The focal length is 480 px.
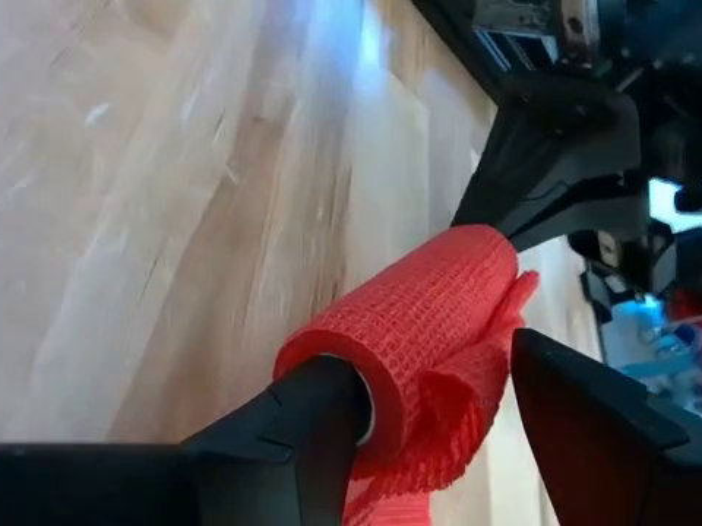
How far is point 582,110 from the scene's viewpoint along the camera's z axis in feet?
0.512

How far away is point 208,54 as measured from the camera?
0.158 metres

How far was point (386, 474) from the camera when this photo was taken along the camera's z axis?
9.4 cm

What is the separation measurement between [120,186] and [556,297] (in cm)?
28.8

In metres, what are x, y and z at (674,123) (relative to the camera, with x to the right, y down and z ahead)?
(0.116, -0.050, 0.161)

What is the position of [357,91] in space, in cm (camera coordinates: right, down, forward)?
(0.3, -7.9, 21.8)

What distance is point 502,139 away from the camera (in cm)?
18.2

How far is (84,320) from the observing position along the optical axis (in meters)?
0.107

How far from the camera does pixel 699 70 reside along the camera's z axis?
0.493 feet

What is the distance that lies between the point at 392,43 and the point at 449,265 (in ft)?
0.600

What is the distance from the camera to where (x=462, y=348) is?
0.105m

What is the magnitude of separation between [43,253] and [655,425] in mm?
118

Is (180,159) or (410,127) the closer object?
(180,159)

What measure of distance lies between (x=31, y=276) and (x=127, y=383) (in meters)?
0.030

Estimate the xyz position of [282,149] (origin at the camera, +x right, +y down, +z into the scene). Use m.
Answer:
(-0.024, -0.040, 0.170)

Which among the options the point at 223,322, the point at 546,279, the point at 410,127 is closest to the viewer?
the point at 223,322

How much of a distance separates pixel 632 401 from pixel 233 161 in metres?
0.127

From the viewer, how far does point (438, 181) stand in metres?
0.247

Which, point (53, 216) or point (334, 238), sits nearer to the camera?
point (53, 216)

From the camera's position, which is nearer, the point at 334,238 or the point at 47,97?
the point at 47,97

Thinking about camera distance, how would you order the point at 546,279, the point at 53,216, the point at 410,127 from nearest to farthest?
the point at 53,216, the point at 410,127, the point at 546,279

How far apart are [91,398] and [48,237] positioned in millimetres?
36

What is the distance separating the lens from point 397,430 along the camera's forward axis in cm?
8.7
